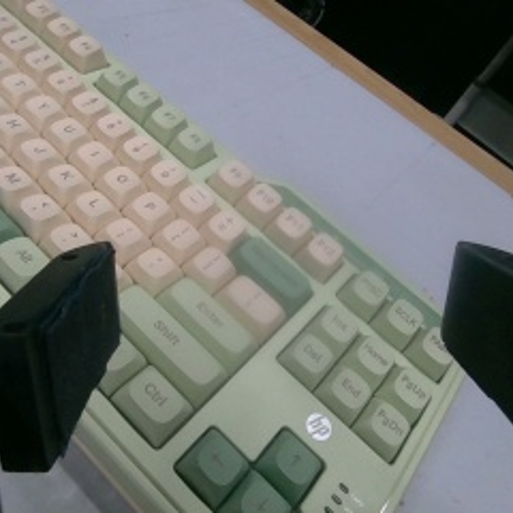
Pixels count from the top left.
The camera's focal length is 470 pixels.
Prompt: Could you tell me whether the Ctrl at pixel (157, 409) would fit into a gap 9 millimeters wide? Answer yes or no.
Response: No.

